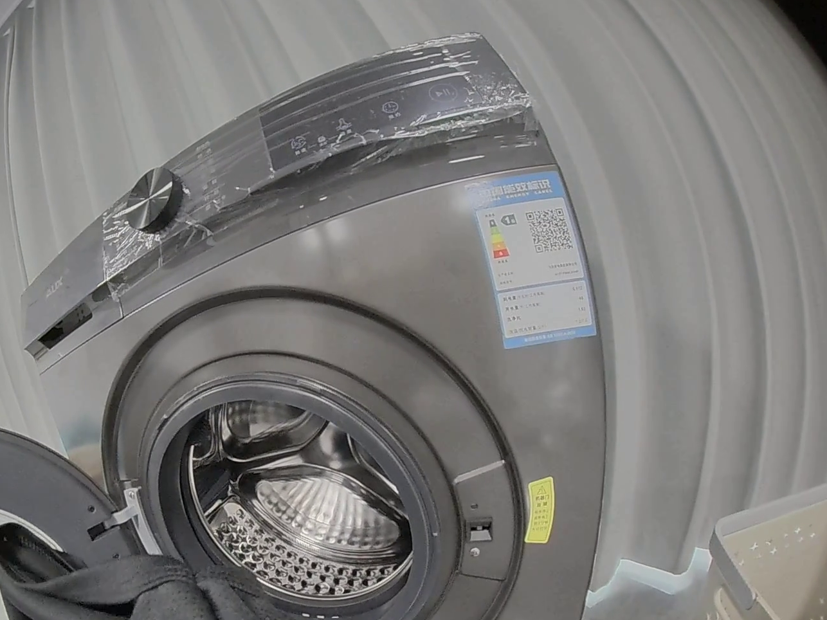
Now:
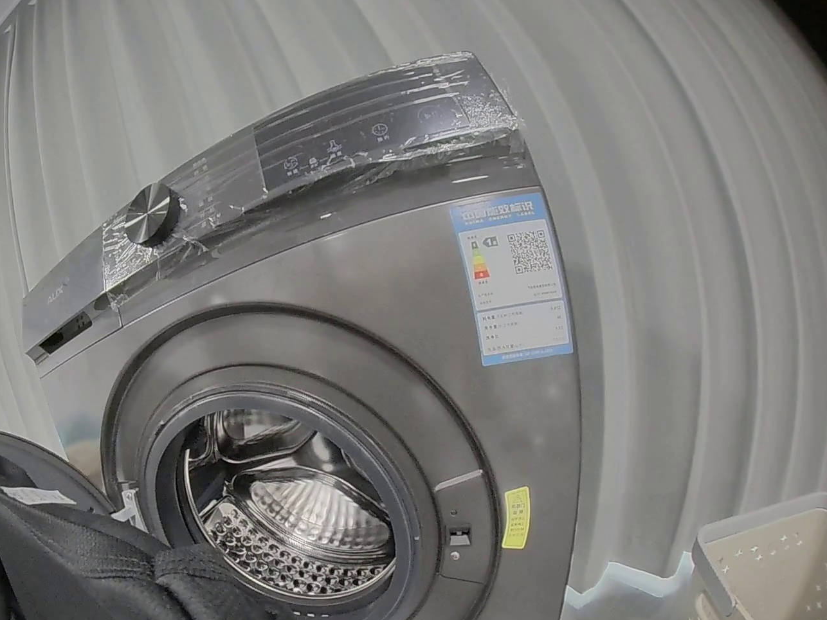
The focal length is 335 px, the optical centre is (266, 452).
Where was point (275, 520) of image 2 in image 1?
[281, 520]
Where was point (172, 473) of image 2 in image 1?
[176, 470]
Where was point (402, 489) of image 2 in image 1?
[420, 482]
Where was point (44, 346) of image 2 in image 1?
[43, 341]
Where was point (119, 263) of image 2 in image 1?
[120, 251]
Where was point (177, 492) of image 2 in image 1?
[180, 490]
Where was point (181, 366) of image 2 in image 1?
[184, 357]
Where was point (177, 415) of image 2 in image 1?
[181, 408]
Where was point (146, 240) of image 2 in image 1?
[147, 226]
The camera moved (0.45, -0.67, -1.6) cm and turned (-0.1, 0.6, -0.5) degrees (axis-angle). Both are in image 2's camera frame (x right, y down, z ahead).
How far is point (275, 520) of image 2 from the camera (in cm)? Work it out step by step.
Same point in image 1: (281, 520)
Lens distortion: small
With the camera's turn undone = (281, 520) rotated by (0.1, -0.6, 0.5) degrees = (277, 519)
Shift in x = 277 - 275 = 2 px, too small to triangulate
Depth ≈ 64.1 cm
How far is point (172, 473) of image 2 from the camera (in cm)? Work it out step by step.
Same point in image 1: (176, 470)
Lens distortion: small
With the camera's turn undone = (176, 470) rotated by (0.1, -0.6, 0.5) degrees = (172, 469)
Shift in y = 469 - 473 = -4 px, too small to triangulate
Depth ≈ 43.2 cm
